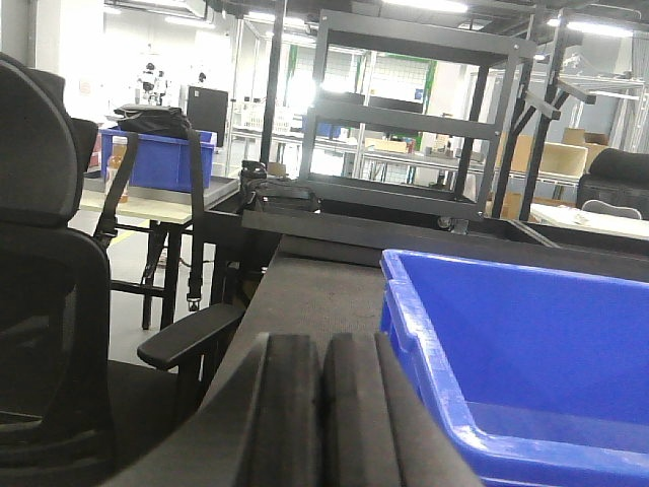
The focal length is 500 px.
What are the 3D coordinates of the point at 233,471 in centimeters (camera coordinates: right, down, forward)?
(-1.0, 3.3, 6.6)

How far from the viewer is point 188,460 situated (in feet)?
0.226

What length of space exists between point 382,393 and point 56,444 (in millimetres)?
883

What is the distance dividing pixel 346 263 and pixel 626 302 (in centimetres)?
65.2

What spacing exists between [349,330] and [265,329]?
0.129m

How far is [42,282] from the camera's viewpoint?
0.735 m

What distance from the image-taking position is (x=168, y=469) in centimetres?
6.7

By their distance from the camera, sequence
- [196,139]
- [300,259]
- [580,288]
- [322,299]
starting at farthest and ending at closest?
[196,139], [300,259], [322,299], [580,288]

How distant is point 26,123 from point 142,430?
0.642 m

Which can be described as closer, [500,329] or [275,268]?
[500,329]

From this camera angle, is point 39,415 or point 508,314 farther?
point 39,415

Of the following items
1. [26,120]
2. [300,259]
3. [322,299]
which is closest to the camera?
[26,120]

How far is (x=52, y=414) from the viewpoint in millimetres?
775

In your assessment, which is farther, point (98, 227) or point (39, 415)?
point (98, 227)

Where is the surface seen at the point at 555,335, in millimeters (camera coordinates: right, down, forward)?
(266, 125, 556)

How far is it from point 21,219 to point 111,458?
429 mm

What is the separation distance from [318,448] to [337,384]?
13 mm

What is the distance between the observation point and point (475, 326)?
567mm

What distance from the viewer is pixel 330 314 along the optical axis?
32.46 inches

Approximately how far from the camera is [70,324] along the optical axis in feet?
2.436

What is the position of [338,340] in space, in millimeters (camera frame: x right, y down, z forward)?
(5, 24, 100)

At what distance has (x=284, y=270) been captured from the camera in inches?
40.89

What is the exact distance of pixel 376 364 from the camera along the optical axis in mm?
93
